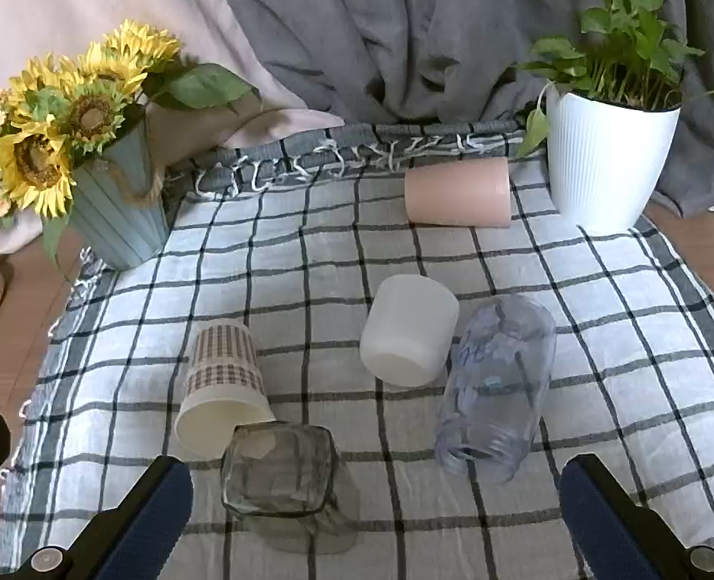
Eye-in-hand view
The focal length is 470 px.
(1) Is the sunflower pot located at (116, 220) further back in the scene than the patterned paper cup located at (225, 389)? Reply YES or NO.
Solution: YES
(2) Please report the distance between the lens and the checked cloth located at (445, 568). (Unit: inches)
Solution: 10.1 inches
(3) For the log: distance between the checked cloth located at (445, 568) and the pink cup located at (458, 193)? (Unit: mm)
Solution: 342 millimeters
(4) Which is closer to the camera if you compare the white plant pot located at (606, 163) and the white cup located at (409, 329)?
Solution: The white cup
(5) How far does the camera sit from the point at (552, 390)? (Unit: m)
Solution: 0.339 meters
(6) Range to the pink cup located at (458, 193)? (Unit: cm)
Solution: 45.8 centimeters
